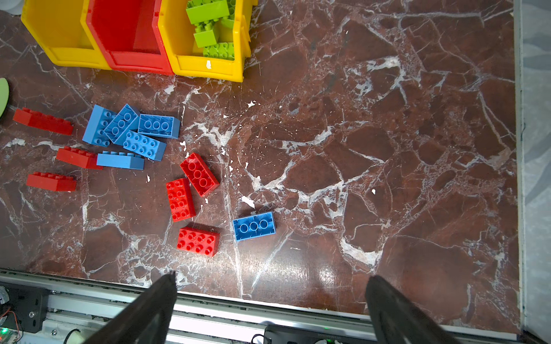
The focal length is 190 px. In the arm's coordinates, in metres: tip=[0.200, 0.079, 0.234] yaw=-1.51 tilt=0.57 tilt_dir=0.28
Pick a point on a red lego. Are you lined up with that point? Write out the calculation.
Red lego: at (201, 178)
Spot straight below the gripper: (285, 218)
Error right in the picture ~ -0.136 m
Error up in the picture ~ 0.062 m
Picture right, in the arm's axes = (cos(yaw), sin(yaw)) = (cos(-1.51), sin(-1.51)) = (0.061, -0.998)
Picture up, in the arm's axes = (-sin(yaw), cos(yaw)) = (0.998, 0.061)
Move = error right * picture right + error up * picture up = -0.136 * (0.061, -0.998) + 0.062 * (0.998, 0.061) = (0.054, 0.140) m
Target = tip + move = (0.200, 0.079) + (0.054, 0.140) = (0.254, 0.219) m
Length of the move = sqrt(0.054**2 + 0.140**2) = 0.150 m
Lined up (within 0.02 m)? 0.150 >= 0.02, so no
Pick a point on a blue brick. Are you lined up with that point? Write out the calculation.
Blue brick: at (155, 125)
Spot straight below the gripper: (285, 218)
Error right in the picture ~ -0.223 m
Error up in the picture ~ 0.150 m
Picture right, in the arm's axes = (cos(yaw), sin(yaw)) = (cos(-1.51), sin(-1.51)) = (0.061, -0.998)
Picture up, in the arm's axes = (-sin(yaw), cos(yaw)) = (0.998, 0.061)
Move = error right * picture right + error up * picture up = -0.223 * (0.061, -0.998) + 0.150 * (0.998, 0.061) = (0.136, 0.232) m
Target = tip + move = (0.200, 0.079) + (0.136, 0.232) = (0.336, 0.311) m
Length of the move = sqrt(0.136**2 + 0.232**2) = 0.269 m
Lined up (within 0.02 m)? 0.269 >= 0.02, so no
